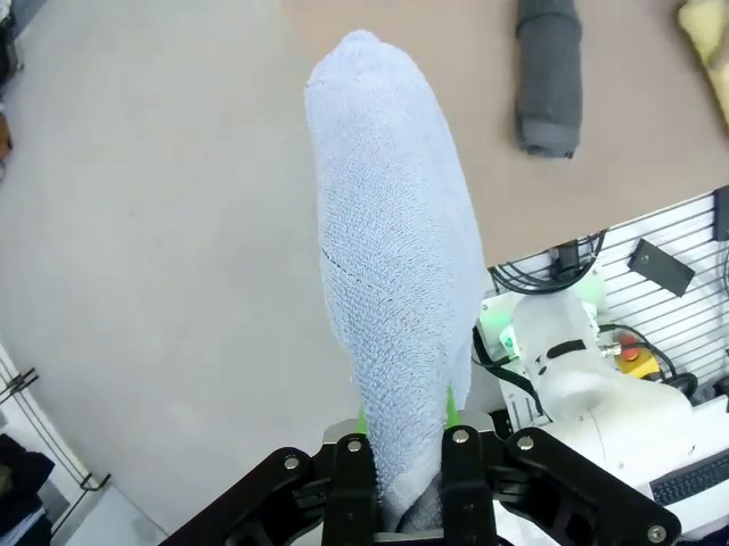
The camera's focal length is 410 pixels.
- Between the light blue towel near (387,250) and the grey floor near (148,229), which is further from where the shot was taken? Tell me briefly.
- It would be the grey floor.
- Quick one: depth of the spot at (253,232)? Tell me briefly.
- Maybe 1.53 meters.
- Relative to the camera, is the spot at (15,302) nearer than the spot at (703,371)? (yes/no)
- no
